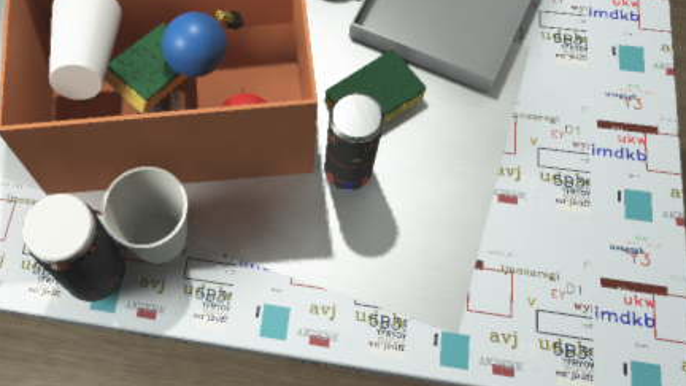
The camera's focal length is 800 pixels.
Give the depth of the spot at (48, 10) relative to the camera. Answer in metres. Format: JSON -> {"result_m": 0.86}
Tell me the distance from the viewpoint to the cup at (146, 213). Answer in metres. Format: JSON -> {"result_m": 0.85}
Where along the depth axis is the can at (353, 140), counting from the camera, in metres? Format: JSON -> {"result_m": 0.76}
